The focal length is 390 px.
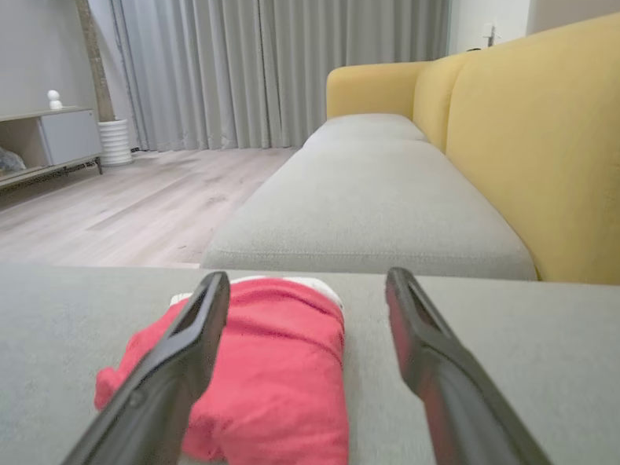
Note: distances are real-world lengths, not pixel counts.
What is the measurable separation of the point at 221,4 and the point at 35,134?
202.2 centimetres

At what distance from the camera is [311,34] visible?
139.27 inches

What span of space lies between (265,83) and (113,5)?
1.597 meters

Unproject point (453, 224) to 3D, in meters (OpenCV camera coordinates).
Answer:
(0.247, -0.014, 0.676)

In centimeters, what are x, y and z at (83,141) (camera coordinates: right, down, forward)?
(-165.0, -66.1, 281.1)

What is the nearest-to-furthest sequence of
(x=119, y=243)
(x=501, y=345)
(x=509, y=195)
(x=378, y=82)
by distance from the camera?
(x=501, y=345)
(x=509, y=195)
(x=119, y=243)
(x=378, y=82)

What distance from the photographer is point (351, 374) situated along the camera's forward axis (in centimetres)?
29.5

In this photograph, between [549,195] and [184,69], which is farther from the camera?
[184,69]

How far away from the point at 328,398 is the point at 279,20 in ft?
12.658

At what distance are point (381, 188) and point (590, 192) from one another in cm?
40.8

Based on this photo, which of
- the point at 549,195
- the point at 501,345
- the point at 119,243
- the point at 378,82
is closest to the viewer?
the point at 501,345

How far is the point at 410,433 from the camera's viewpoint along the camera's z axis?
0.244 metres

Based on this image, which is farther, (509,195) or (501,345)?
(509,195)

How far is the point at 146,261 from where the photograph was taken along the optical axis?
1.454 metres

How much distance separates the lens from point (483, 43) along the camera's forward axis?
2212mm

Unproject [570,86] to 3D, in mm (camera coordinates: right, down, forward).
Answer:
(397, -223, 600)

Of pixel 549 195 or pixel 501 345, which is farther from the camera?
pixel 549 195

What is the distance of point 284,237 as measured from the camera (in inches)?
26.31

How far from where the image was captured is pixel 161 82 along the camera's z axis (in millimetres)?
3842

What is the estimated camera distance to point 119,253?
1541 millimetres

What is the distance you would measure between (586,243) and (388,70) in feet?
8.077

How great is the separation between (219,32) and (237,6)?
0.274 metres

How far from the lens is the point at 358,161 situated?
3.788ft
